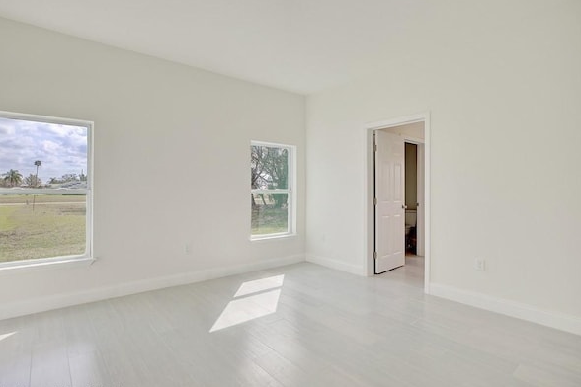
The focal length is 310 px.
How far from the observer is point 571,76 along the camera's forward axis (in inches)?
106

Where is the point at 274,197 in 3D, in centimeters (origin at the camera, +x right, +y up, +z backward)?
(-27, -7, -502)

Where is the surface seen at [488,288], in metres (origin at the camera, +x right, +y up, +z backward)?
(2.02, -0.97, -3.20)

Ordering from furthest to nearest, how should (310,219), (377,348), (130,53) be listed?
(310,219) > (130,53) > (377,348)

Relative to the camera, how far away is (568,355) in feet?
7.63

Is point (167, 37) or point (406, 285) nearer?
point (167, 37)

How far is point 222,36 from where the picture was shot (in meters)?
3.14

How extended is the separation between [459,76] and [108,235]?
425cm

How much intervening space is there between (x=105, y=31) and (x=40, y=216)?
2.00m

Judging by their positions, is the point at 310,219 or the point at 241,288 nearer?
the point at 241,288

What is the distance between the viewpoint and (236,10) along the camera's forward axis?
2.69 meters

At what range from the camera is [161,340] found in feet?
8.16

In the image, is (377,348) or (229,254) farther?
(229,254)

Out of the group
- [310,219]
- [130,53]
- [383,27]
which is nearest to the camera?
[383,27]

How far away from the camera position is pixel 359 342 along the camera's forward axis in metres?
2.50

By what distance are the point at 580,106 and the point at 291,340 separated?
10.2 ft

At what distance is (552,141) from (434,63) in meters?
1.46

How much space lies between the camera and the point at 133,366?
212 centimetres

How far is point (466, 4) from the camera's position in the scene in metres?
2.62

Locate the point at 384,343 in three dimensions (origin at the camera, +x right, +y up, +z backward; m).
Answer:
(0.75, -1.20, -2.49)

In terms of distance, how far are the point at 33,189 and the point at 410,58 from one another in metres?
4.38

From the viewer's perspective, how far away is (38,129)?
308 cm

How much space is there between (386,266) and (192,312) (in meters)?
2.92
